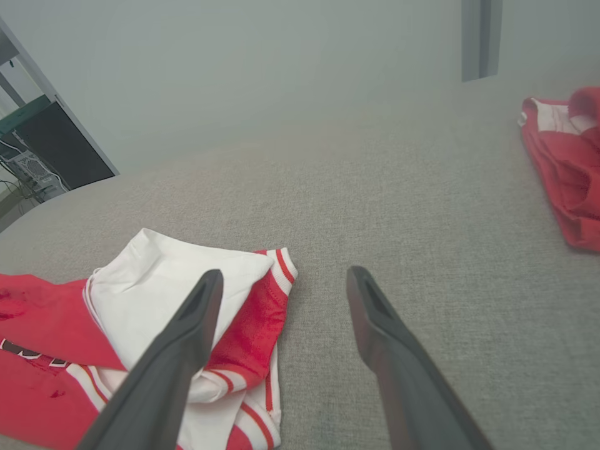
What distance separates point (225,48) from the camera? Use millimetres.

Around 625 millimetres.

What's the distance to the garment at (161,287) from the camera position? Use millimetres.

Close to 201 millimetres.

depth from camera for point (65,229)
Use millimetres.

Maybe 429 millimetres.

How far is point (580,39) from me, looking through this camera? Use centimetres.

Roughly 55.0 centimetres from the viewpoint.

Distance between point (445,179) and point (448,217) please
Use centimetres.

roughly 4.1 centimetres

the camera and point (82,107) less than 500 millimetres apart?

no

